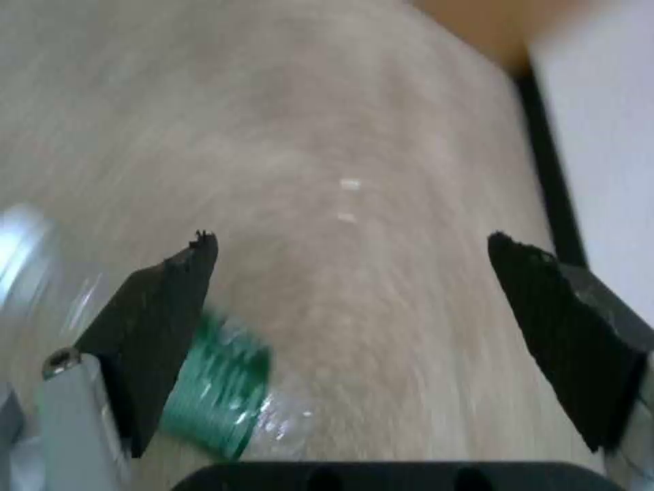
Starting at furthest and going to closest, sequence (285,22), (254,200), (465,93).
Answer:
(465,93) > (285,22) > (254,200)

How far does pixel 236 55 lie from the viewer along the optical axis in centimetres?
28.0

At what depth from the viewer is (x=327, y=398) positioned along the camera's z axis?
269mm

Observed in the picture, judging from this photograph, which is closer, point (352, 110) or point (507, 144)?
point (352, 110)

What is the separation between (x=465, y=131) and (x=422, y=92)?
9.4 cm

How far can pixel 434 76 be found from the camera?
46.7 centimetres

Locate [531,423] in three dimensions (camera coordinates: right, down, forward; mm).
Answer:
(276, 181, 447)

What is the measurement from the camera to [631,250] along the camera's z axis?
0.530 meters

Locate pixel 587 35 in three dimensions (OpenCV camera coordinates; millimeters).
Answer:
(472, -285, 600)

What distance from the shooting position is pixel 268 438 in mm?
235

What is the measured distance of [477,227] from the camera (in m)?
0.457

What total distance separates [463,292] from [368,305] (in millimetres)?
160

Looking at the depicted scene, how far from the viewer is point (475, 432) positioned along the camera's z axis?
37.4cm

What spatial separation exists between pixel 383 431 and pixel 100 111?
0.934 feet

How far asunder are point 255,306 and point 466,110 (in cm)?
40.9

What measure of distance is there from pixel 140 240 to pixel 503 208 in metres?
0.498

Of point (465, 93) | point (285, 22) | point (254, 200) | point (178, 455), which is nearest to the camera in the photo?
point (178, 455)

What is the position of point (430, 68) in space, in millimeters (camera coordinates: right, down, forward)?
(145, -186, 463)

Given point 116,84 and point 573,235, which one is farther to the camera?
point 573,235

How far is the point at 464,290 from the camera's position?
41.1cm

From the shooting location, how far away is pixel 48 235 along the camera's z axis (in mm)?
183

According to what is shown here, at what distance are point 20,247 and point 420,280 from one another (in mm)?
327

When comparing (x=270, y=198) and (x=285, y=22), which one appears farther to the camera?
(x=285, y=22)
